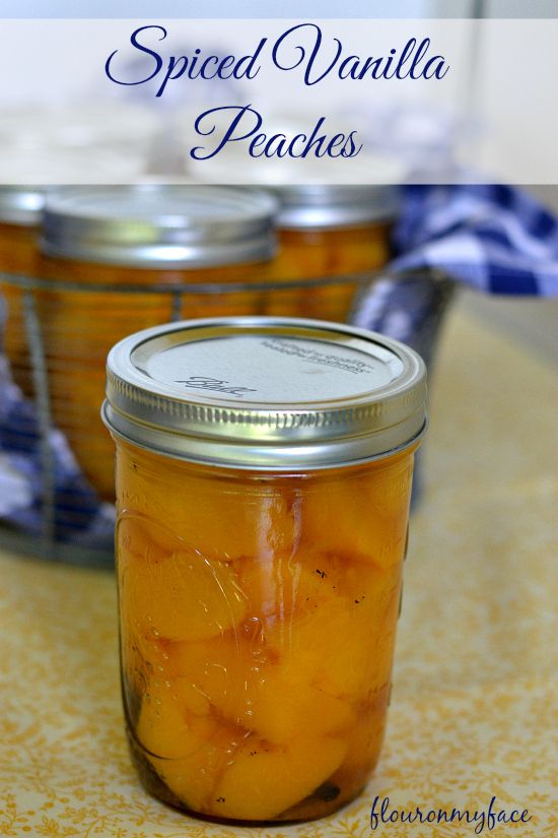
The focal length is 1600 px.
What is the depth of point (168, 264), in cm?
60.4
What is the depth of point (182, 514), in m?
0.449
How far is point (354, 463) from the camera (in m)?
0.443
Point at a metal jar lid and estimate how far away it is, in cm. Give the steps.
Location: (267, 393)
Edge pixels: (109, 387), (425, 399)
Apparent size = √((425 − 109)² + (399 − 387)²) = 316 px
Physical size ≈ 9.1 cm
Distance from the camera = focal length × physical size / apparent size = 1600 × 9.1 / 316 = 46.1 cm
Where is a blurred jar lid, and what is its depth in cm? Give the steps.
Location: (160, 226)
Edge pixels: (45, 223), (272, 228)
Apparent size = √((272 − 45)² + (228 − 223)²) = 227 px
Physical size ≈ 8.7 cm
Distance from the camera = focal length × physical size / apparent size = 1600 × 8.7 / 227 = 61.3 cm
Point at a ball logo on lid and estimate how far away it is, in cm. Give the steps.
Location: (215, 385)
Edge pixels: (175, 379), (256, 392)
Apparent size = √((256 − 175)² + (392 − 379)²) = 82 px
Physical size ≈ 2.4 cm
Distance from the camera = focal length × physical size / apparent size = 1600 × 2.4 / 82 = 46.8 cm
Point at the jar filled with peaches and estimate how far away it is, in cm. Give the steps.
Location: (262, 557)
Edge pixels: (250, 821), (266, 317)
Apparent size = √((266 − 250)² + (821 − 317)²) = 504 px
Physical size ≈ 14.5 cm
Distance from the camera = focal length × physical size / apparent size = 1600 × 14.5 / 504 = 46.0 cm
